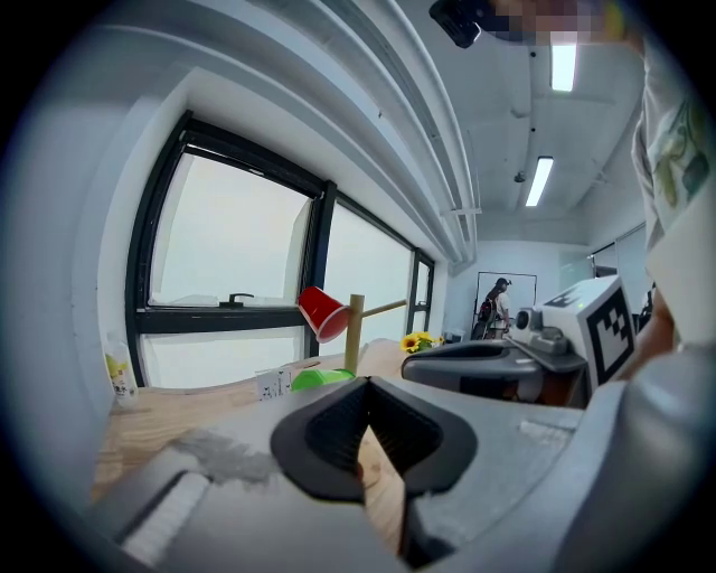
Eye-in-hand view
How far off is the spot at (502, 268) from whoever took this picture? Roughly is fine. 2.82 metres
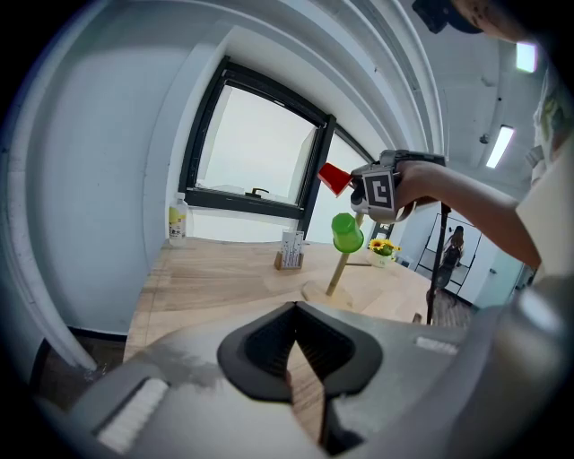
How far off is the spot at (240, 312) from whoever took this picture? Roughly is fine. 0.26 metres
